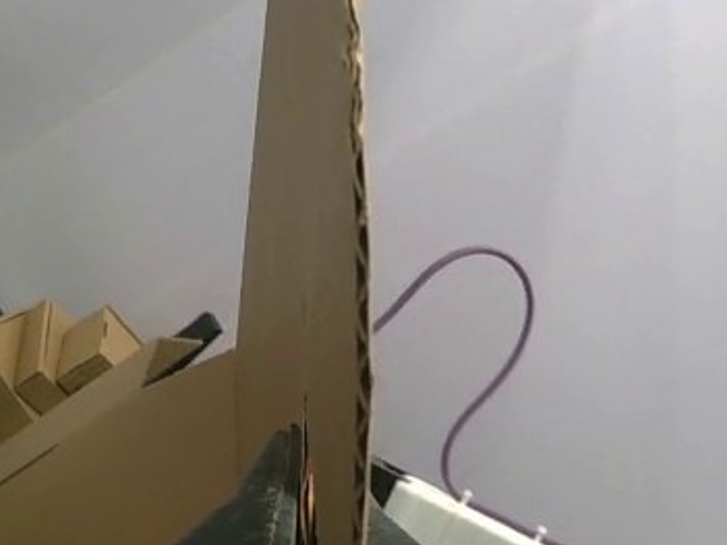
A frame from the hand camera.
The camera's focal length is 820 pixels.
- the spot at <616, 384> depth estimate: 34.5 in
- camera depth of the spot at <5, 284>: 38.7 in
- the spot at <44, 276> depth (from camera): 38.6 in
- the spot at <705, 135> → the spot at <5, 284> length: 32.4 in
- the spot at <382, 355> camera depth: 36.4 in
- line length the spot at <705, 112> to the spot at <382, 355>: 16.8 in
